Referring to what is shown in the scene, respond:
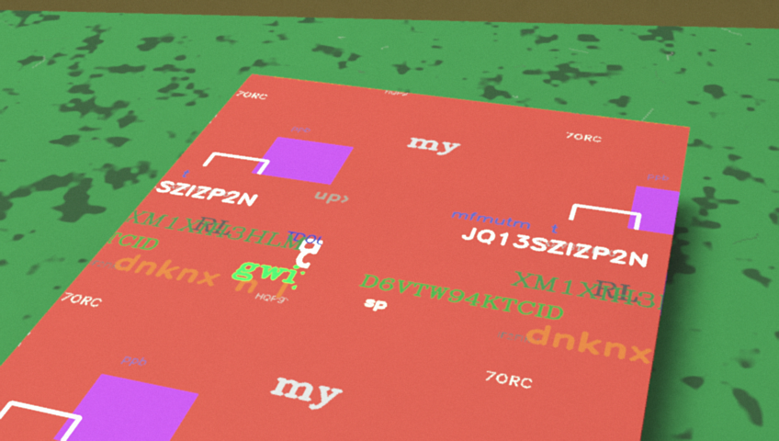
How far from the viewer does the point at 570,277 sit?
22.2 cm

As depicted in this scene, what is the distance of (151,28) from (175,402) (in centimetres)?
21.6

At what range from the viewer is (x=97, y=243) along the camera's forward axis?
0.911 feet

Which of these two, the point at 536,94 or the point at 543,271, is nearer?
the point at 543,271

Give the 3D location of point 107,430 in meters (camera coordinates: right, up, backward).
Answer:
(-0.050, -0.037, -0.191)

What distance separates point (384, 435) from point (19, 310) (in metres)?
0.111

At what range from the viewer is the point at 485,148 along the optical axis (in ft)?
0.867

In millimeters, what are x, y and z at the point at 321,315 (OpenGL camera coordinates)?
(-13, -19, -215)

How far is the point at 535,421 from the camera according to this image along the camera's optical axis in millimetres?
190

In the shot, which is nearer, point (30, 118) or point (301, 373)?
point (301, 373)

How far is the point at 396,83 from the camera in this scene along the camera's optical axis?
0.343m

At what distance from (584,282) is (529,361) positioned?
2.7 centimetres

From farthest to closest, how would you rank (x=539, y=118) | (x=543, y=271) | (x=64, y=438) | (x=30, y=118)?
(x=30, y=118)
(x=539, y=118)
(x=543, y=271)
(x=64, y=438)

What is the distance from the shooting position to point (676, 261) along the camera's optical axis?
26.5cm

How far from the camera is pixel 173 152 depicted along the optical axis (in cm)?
31.3

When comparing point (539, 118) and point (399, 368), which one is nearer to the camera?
point (399, 368)

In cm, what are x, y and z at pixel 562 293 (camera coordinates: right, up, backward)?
(3.5, -1.5, -21.8)

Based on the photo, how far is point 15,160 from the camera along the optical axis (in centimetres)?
31.2

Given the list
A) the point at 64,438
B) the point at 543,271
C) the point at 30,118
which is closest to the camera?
the point at 64,438

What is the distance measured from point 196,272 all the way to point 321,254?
0.027m

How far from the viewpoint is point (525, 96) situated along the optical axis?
1.095ft

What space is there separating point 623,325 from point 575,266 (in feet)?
0.065

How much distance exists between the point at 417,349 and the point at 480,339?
0.041ft
